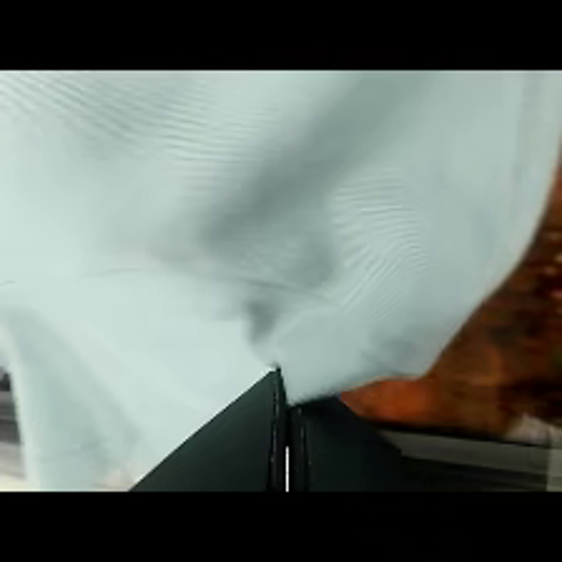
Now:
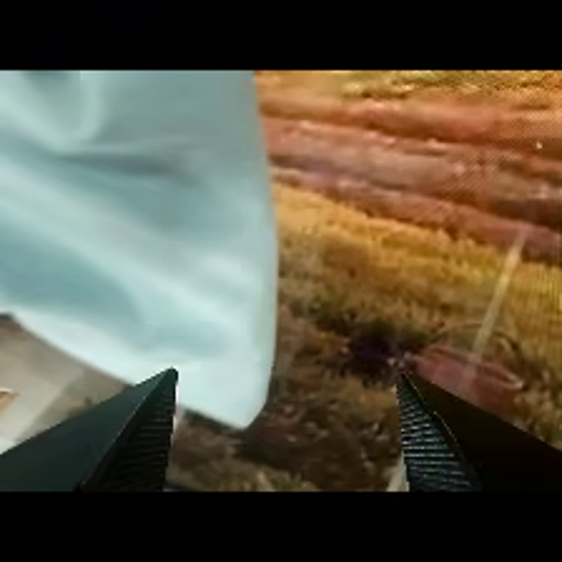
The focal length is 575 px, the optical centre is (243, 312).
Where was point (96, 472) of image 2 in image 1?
on the gripper
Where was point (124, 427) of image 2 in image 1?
on the gripper
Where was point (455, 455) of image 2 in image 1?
on the gripper
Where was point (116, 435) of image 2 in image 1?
on the gripper
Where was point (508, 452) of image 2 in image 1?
on the gripper
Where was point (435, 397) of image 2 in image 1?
on the gripper
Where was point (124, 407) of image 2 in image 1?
on the gripper
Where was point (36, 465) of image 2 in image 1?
on the gripper
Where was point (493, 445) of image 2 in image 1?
on the gripper
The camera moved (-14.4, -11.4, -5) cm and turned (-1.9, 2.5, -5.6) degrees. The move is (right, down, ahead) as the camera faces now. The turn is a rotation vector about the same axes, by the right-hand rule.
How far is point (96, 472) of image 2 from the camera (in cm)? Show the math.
Match in image 1: it moves with the camera, so can't triangulate
Depth by eye ≈ 12.7 cm
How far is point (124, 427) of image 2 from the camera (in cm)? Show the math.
Match in image 1: it moves with the camera, so can't triangulate
Depth by eye ≈ 13.6 cm
